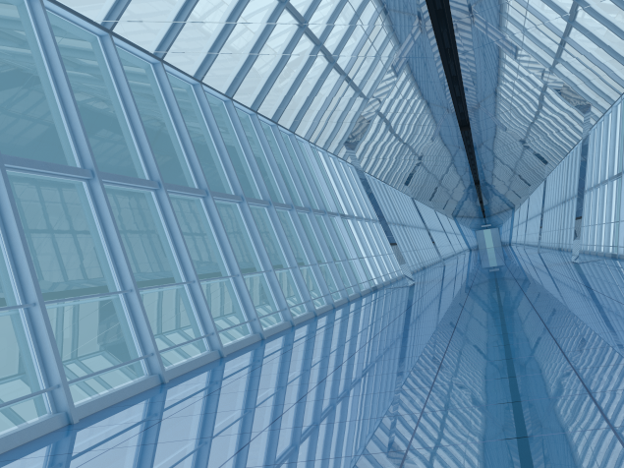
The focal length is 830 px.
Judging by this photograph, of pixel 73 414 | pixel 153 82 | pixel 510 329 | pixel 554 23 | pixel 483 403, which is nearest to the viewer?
pixel 483 403

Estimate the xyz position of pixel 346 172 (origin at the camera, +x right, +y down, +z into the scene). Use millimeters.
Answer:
(1035, -1829, 25742)

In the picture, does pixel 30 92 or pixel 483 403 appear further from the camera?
pixel 30 92

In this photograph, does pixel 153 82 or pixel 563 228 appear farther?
pixel 563 228

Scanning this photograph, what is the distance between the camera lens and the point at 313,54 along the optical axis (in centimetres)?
1243

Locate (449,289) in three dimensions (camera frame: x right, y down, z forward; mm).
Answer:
(3120, 1171, 19990)

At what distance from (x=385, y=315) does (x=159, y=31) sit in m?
6.13

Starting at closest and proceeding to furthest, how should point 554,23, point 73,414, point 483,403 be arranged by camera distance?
1. point 483,403
2. point 73,414
3. point 554,23

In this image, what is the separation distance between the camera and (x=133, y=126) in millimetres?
11651

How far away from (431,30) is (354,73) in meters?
3.44

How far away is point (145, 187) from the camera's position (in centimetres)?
1117

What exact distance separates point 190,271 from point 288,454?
6651mm

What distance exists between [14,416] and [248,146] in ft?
77.8

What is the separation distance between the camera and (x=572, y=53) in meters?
15.0

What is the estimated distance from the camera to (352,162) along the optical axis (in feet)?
84.4

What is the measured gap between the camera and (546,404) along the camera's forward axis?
208 inches

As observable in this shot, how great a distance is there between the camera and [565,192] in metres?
43.2

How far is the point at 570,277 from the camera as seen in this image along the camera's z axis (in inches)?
698

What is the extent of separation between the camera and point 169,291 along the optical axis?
29559 mm

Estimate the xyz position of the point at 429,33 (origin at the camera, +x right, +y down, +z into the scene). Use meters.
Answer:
(1.54, -2.52, 10.60)

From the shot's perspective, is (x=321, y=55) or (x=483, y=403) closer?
(x=483, y=403)

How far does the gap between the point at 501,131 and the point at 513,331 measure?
14.7 metres

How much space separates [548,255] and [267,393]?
1220 inches
